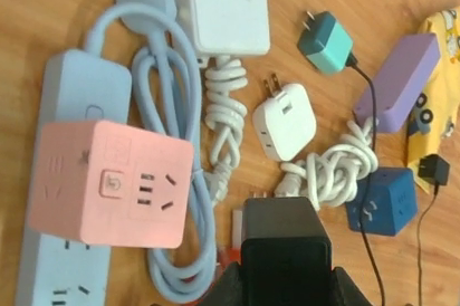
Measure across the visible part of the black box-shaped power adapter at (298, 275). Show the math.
Actual span ≈ 2.5 cm
Edges: (240, 275), (331, 275)
Apparent span = 331 − 240 = 91 px
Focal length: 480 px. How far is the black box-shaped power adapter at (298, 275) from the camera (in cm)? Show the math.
Depth = focal length × actual span ÷ apparent span = 480 × 2.5 ÷ 91 = 13.2 cm
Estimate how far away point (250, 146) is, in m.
0.424
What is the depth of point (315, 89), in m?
0.490
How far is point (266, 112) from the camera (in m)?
0.414
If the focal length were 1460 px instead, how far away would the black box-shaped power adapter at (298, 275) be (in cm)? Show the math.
Depth = focal length × actual span ÷ apparent span = 1460 × 2.5 ÷ 91 = 40.1 cm
